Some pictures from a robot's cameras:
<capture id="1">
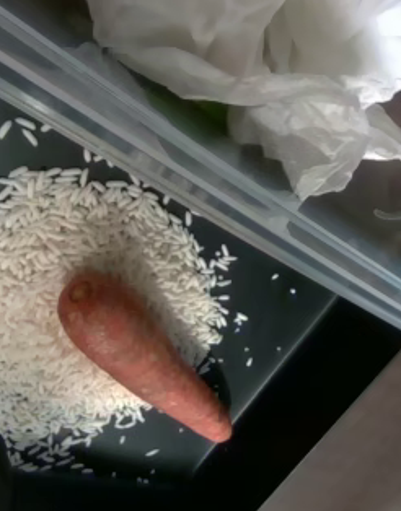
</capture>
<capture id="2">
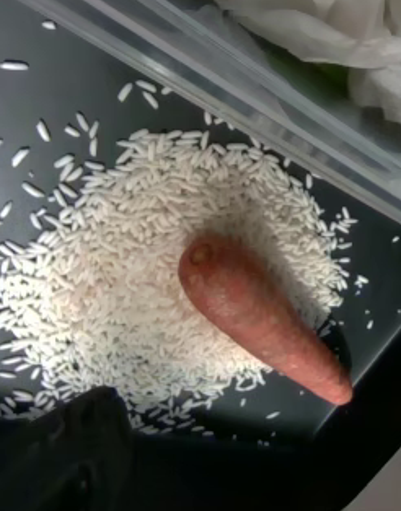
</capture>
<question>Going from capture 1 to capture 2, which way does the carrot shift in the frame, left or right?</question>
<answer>right</answer>
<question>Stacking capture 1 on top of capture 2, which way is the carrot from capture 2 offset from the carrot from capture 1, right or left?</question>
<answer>right</answer>
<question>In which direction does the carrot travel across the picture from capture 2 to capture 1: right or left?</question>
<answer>left</answer>
